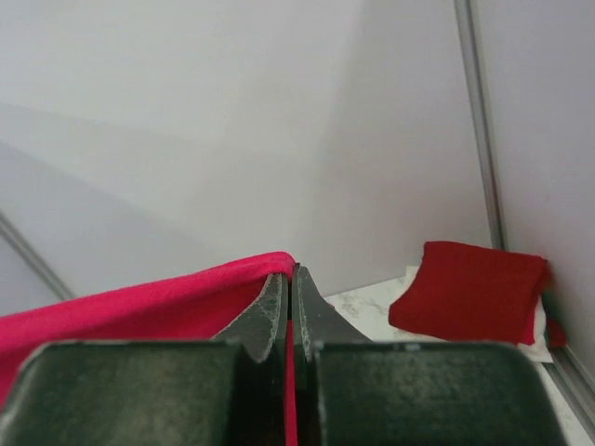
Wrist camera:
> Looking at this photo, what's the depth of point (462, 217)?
34.6 in
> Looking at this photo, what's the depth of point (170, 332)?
6.4 in
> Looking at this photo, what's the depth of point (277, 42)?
28.0 in
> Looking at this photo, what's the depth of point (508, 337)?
23.6 in
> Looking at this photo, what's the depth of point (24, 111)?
32.1 in
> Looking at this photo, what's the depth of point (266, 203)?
35.1 in
